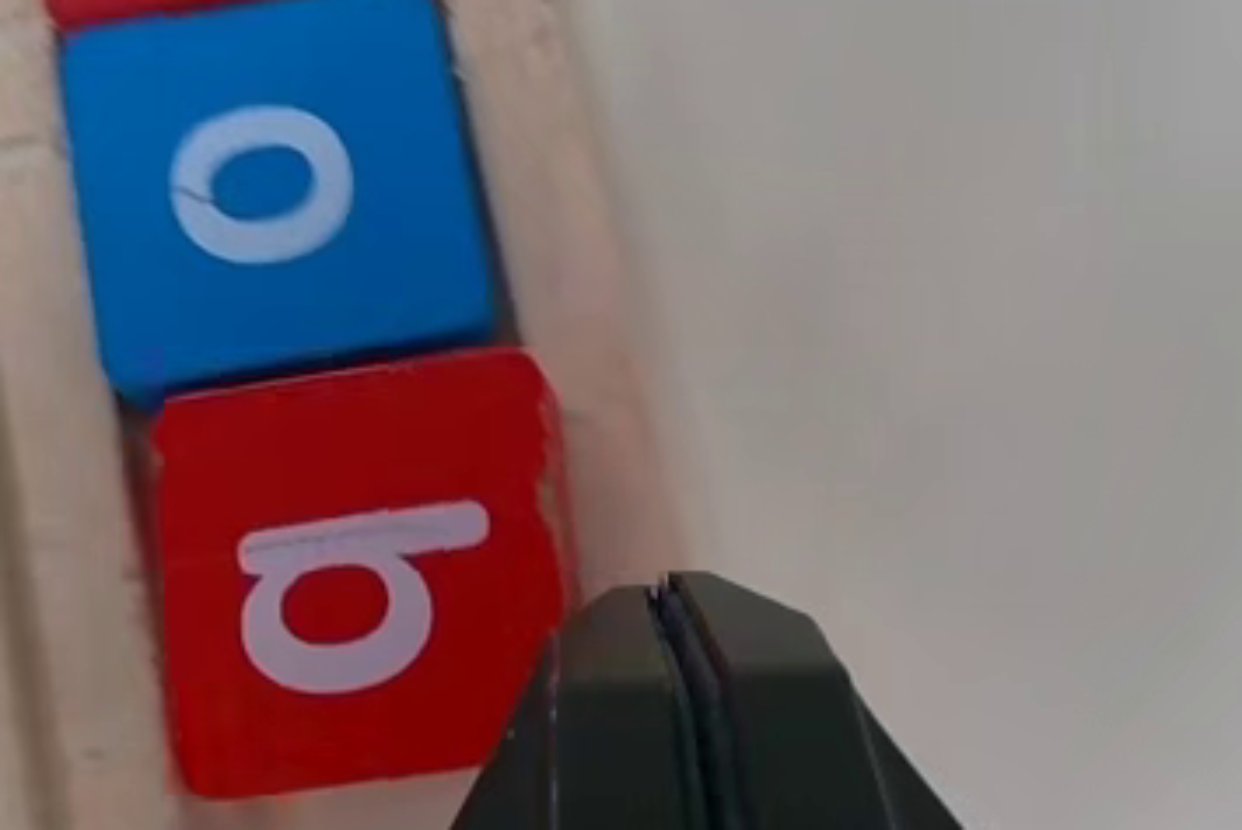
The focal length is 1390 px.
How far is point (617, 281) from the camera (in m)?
0.117
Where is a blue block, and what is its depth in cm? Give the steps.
Pixel: (274, 173)
Endpoints: (81, 223), (468, 158)
Span in pixels = √((468 - 81)² + (223 - 158)²) = 392 px
Physical span ≈ 3.2 cm
Depth = focal length · physical span / span in pixels = 1390 · 3.2 / 392 = 11.3 cm
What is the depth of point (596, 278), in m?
0.116
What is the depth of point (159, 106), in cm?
11.3
